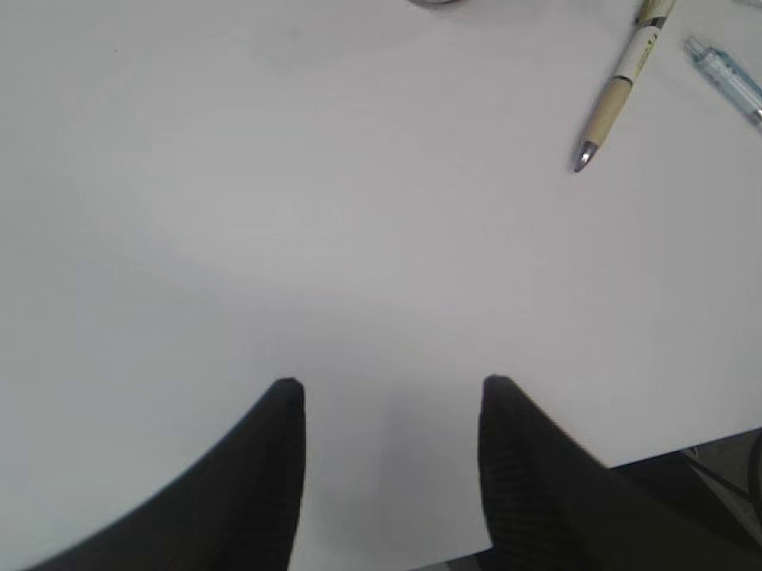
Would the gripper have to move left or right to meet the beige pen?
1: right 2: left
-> 1: right
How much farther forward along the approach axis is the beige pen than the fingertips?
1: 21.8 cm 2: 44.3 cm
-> 1: 21.8 cm
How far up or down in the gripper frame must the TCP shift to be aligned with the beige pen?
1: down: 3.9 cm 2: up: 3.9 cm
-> 2: up: 3.9 cm
